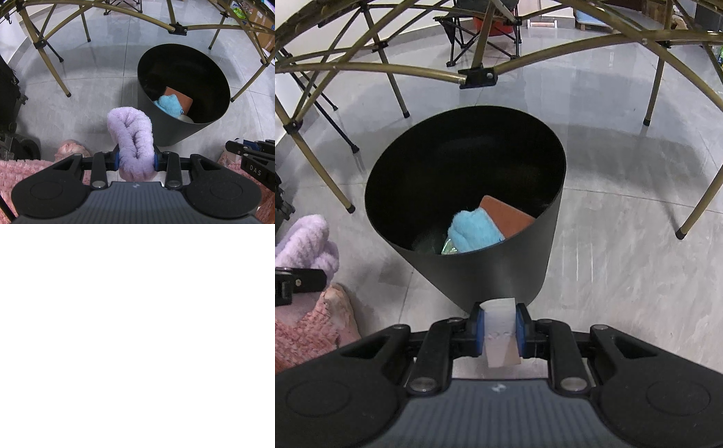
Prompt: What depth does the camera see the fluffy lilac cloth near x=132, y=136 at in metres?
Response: 0.137 m

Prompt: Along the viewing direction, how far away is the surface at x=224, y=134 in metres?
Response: 0.473 m

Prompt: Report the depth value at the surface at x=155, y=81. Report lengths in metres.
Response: 0.377 m

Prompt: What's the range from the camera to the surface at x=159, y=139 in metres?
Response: 0.361 m

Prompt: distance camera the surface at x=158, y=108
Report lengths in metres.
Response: 0.206 m

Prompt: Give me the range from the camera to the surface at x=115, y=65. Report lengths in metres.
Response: 0.596 m

